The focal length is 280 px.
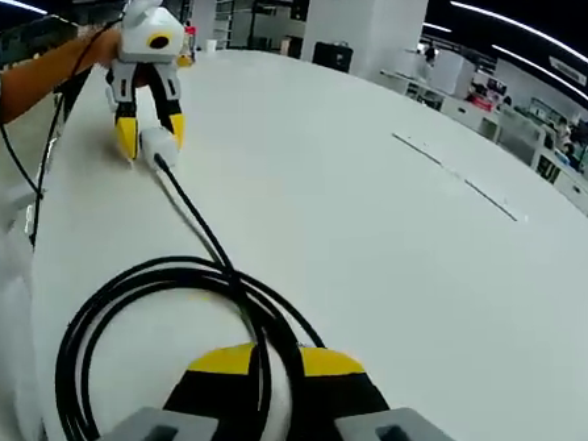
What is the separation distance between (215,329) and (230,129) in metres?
0.319

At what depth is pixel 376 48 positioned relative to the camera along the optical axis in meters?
2.551

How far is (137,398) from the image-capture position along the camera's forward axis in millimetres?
104

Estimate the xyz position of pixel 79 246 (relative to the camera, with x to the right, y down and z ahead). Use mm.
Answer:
(-169, 20, 171)

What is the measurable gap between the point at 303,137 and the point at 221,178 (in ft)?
0.574

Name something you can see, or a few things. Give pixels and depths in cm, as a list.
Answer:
- table [404, 261]: 22.4 cm

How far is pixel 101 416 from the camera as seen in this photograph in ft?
0.292

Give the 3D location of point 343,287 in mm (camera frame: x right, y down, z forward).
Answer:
(36, 47, 192)

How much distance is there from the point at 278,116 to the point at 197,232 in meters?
0.332

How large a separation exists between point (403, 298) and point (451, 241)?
0.377 ft

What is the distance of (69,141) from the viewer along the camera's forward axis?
31.1 cm

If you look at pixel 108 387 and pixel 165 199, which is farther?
pixel 165 199

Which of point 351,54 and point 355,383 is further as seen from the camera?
point 351,54

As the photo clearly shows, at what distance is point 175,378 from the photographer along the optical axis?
0.120m

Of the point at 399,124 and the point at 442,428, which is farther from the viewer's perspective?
the point at 399,124

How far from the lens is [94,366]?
4.29 inches

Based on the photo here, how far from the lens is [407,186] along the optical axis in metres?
0.339

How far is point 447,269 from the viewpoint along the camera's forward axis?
0.225 m
